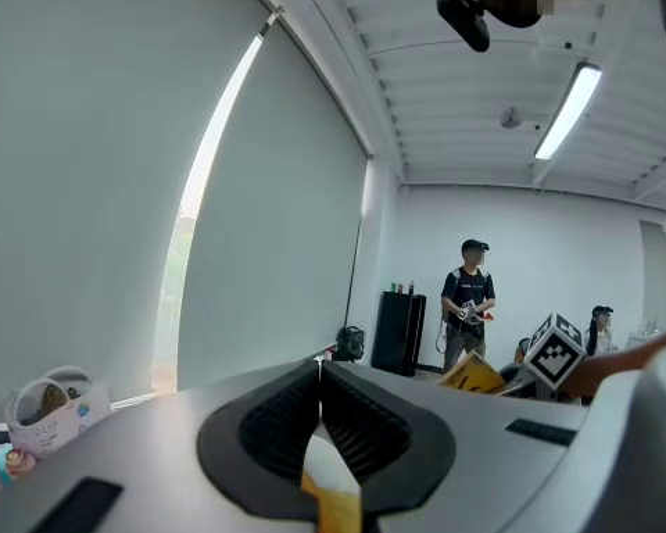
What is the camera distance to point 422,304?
2398mm

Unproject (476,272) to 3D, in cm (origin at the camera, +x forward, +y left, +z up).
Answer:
(179.9, -136.3, -6.9)

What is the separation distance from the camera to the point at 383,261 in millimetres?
2335

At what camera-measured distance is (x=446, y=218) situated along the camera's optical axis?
273.7 cm

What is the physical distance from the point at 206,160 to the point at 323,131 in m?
0.991

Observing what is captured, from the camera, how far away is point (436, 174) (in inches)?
107.02

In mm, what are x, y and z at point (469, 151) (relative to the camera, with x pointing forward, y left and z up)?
(2158, -1718, 1391)

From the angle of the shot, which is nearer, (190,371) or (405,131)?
(190,371)

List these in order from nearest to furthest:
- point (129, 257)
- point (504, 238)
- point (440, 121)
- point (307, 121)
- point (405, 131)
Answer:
point (129, 257) → point (307, 121) → point (440, 121) → point (405, 131) → point (504, 238)

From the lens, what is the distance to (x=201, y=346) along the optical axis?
71.5 cm

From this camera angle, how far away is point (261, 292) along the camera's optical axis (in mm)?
1003

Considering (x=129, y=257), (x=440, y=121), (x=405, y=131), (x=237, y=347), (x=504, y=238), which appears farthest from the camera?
(x=504, y=238)

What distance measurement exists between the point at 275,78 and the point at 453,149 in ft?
7.538

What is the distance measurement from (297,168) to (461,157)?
7.747 feet

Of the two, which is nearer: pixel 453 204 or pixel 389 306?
pixel 389 306

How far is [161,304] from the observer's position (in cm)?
60.9

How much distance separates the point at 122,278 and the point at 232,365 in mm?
608

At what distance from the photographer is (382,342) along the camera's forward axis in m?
2.328

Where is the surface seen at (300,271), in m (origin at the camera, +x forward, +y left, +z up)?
(1.291, 0.203, -0.031)

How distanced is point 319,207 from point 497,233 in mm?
2553

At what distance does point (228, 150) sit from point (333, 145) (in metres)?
1.012

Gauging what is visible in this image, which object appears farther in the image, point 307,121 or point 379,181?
point 379,181

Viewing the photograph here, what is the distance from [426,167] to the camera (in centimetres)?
272.3
